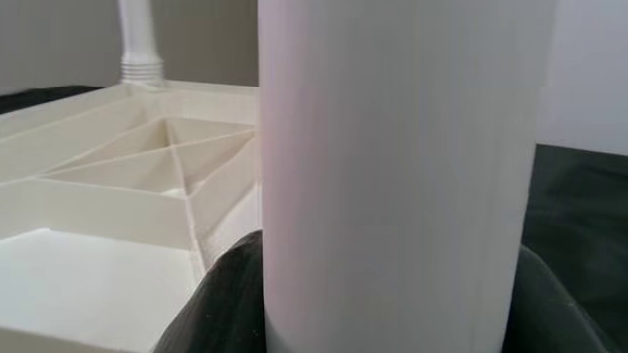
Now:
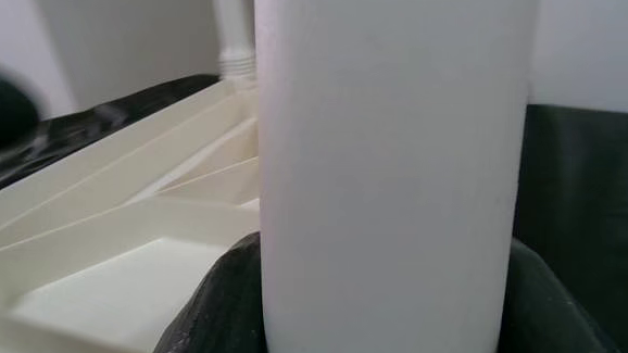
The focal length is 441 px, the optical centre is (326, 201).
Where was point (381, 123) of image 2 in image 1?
out of view
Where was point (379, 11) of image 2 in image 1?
out of view
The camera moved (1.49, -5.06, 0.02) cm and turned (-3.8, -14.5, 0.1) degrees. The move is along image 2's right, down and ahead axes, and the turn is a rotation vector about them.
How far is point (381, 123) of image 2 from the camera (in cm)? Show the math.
Same point in image 1: out of view, so can't triangulate
Depth ≈ 5.5 cm
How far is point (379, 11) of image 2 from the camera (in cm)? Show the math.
Same point in image 1: out of view, so can't triangulate
Depth ≈ 5.3 cm
